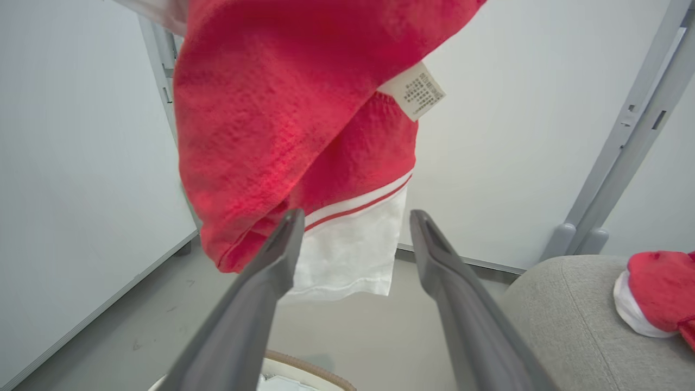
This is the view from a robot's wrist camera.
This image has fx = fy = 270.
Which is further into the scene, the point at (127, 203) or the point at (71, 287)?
the point at (127, 203)
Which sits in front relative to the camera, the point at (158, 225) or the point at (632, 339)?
the point at (632, 339)
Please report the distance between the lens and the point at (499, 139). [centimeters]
roughly 55.1cm
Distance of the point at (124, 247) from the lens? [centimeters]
roughly 57.0cm
